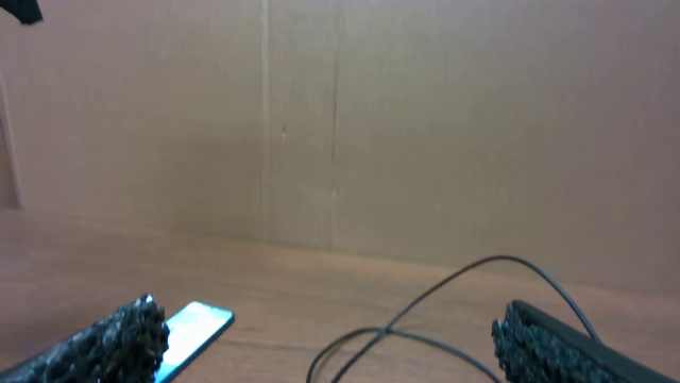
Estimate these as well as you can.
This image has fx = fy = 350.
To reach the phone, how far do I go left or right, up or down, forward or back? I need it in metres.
Left by 0.182 m; down by 0.270 m; forward by 0.256 m

